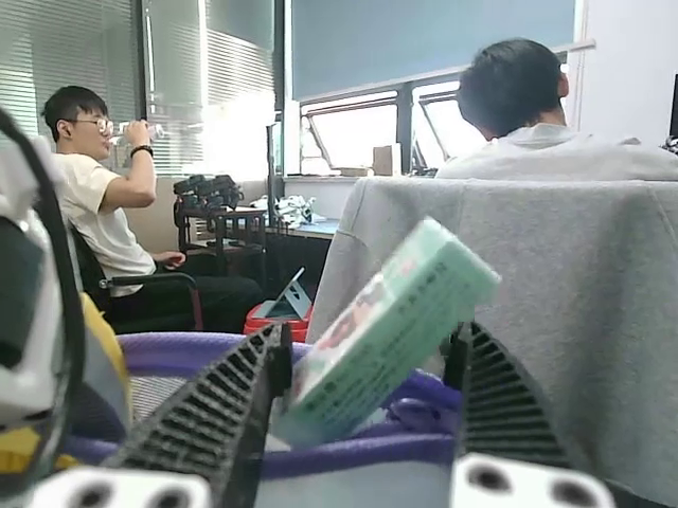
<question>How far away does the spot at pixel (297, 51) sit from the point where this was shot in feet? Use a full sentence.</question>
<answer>The spot at pixel (297, 51) is at a depth of 12.1 ft.</answer>
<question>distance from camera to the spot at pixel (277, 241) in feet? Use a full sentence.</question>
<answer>The range from the camera to the spot at pixel (277, 241) is 8.9 ft.</answer>
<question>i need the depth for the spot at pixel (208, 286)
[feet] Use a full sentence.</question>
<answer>Seen from the camera, the spot at pixel (208, 286) lies at a depth of 6.9 ft.</answer>
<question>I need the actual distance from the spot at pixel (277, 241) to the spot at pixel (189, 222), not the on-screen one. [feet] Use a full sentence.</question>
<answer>In the real scene, the spot at pixel (277, 241) and the spot at pixel (189, 222) are separated by 1.8 ft, point to point.</answer>
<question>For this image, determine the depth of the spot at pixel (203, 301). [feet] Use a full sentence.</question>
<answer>The spot at pixel (203, 301) is at a depth of 6.8 ft.</answer>
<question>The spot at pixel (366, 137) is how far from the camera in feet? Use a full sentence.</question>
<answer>Relative to the camera, the spot at pixel (366, 137) sits at a depth of 11.0 ft.</answer>
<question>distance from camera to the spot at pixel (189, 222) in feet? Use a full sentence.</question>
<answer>From the look of it, the spot at pixel (189, 222) is 9.3 ft from the camera.</answer>
